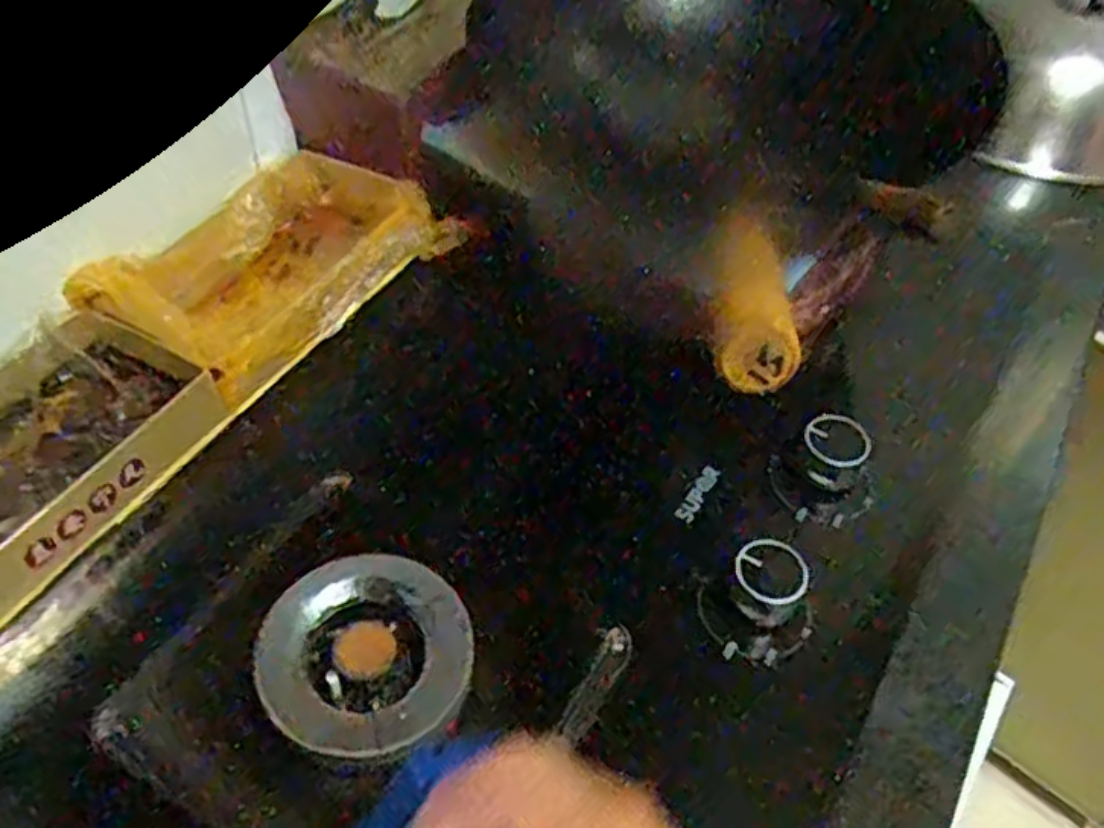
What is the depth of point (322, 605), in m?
0.448
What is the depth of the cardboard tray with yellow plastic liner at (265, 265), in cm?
63.9
